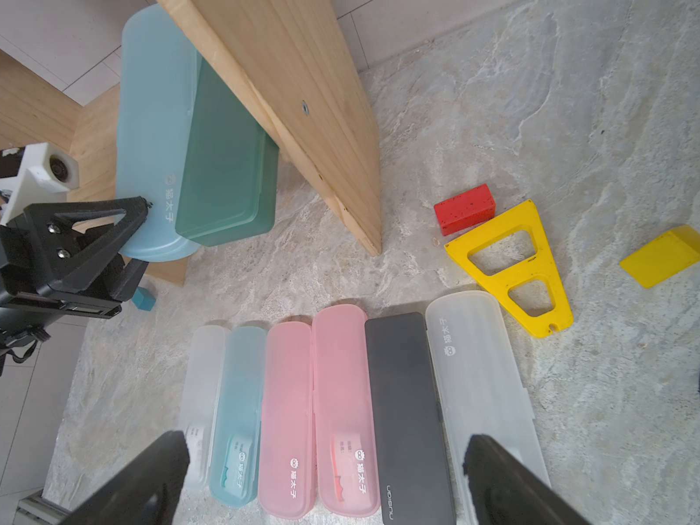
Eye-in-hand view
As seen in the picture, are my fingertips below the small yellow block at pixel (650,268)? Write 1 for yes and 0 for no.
1.
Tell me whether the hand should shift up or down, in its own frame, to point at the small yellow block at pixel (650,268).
In the gripper's own frame, pointing straight at the small yellow block at pixel (650,268) requires the gripper to move down.
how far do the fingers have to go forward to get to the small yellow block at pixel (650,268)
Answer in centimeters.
Approx. 17.8 centimeters.
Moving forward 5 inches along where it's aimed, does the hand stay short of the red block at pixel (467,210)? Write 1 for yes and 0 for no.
1
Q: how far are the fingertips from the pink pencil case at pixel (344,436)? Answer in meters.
Around 0.277 meters to the pink pencil case at pixel (344,436).
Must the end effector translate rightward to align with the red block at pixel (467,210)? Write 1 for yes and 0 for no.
1
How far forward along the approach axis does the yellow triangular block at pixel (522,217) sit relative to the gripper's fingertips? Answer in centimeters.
About 25.1 centimeters.
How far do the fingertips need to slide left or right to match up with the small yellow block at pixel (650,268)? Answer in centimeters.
28.9 centimeters right or so.
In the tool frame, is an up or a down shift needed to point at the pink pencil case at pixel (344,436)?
To aim directly at the pink pencil case at pixel (344,436), the end effector must shift, in its own frame, down.
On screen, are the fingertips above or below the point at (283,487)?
In the photo, the fingertips are above the point at (283,487).
